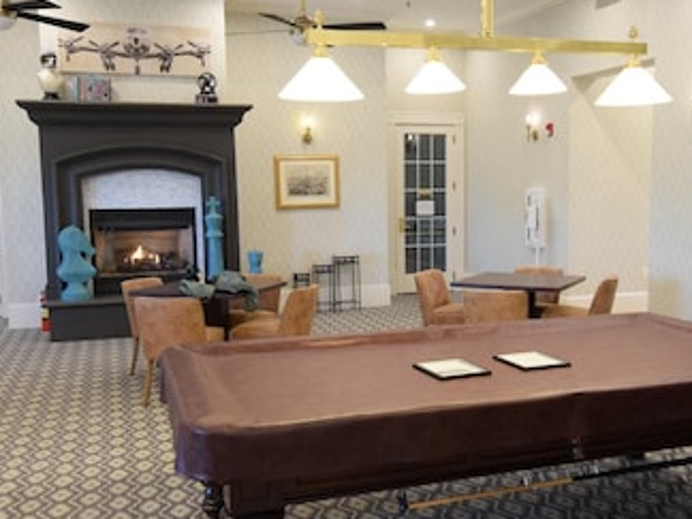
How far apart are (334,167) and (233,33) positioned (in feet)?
6.48

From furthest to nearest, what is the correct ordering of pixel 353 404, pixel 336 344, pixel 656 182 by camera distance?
pixel 656 182 > pixel 336 344 > pixel 353 404

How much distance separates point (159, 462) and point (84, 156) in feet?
16.4

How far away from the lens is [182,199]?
921cm

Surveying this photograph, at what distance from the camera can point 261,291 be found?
6.99m

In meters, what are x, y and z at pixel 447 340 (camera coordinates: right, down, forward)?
(0.49, 0.39, 3.71)

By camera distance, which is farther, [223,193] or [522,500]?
[223,193]

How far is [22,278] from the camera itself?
9.31m

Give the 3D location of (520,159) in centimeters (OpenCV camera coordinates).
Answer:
(222, -127, 990)

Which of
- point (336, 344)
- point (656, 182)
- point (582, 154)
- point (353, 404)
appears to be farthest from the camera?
point (582, 154)

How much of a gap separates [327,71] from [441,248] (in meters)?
7.83

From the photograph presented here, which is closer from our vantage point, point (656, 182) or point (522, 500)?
point (522, 500)

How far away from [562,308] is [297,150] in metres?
4.60

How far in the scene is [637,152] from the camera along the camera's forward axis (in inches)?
355

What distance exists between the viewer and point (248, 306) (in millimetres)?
6205

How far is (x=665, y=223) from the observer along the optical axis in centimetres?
732

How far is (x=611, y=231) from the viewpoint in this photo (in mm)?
8925

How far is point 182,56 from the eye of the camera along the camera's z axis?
8.87 m

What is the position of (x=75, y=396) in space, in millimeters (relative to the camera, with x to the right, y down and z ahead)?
(-2004, 1028, 6040)

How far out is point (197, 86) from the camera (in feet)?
29.3

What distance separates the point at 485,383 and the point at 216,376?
1.03 m

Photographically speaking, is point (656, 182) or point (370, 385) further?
point (656, 182)

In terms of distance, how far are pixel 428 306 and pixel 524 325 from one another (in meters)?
2.38
